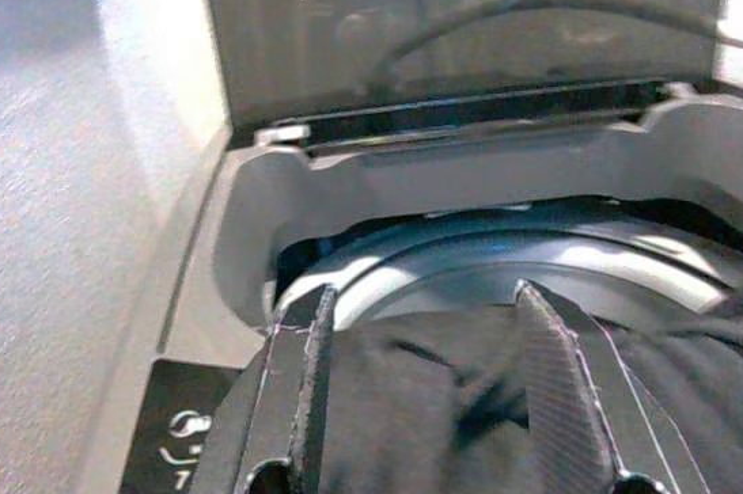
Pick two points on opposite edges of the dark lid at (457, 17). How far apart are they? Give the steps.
Physical size ≈ 40.6 cm
Edges: (213, 17), (716, 17)
Size in the image = 716 - 213 = 503 px
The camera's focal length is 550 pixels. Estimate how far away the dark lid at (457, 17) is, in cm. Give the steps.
Distance from the camera = focal length * physical size / size in the image = 550 * 40.6 / 503 = 44.4 cm
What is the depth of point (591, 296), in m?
0.534
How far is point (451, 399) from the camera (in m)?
0.166
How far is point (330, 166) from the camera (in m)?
0.448
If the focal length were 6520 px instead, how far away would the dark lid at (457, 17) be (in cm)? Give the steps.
Distance from the camera = focal length * physical size / size in the image = 6520 * 40.6 / 503 = 526.3 cm
